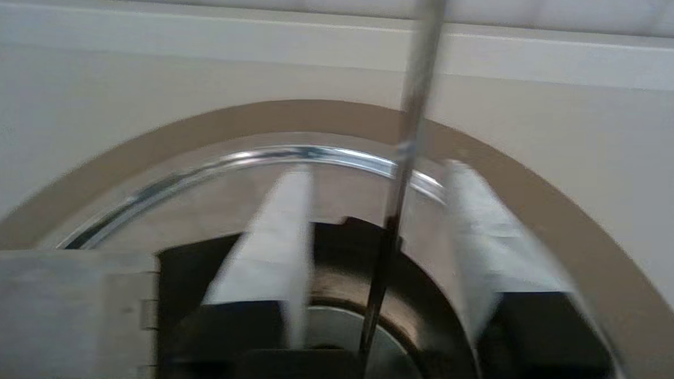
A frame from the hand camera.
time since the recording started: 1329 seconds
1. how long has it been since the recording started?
it's been 1329 seconds since the recording started.
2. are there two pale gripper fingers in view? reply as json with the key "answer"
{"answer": "yes"}
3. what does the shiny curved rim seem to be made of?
it seems to be made of metal.
4. Depth to point [661, 369], please. In centimeters, please. Answer in JSON.
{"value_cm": 13.6}
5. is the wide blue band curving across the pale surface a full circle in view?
the band is brown, and only partly visible
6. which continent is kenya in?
kenya is in africa.
7. So how far away from us is the lid seen at [209, 208] in this picture, in centimeters? Answer in JSON.
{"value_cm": 18.0}
